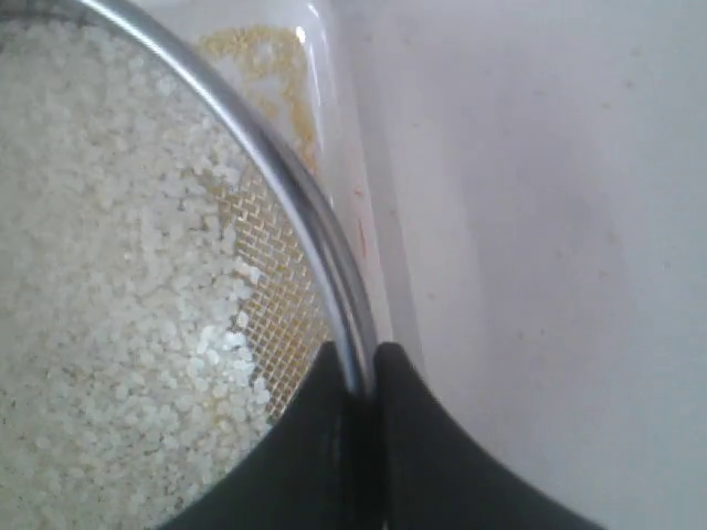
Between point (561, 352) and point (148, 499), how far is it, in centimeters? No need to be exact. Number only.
13

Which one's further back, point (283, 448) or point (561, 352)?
point (561, 352)

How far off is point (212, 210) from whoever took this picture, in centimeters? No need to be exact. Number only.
15

